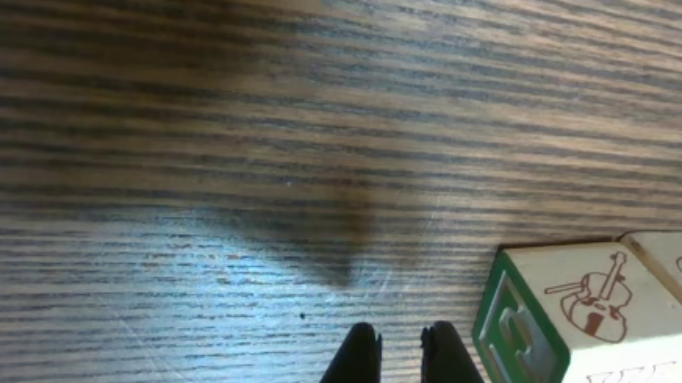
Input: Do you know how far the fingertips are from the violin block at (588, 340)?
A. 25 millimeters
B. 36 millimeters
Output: B
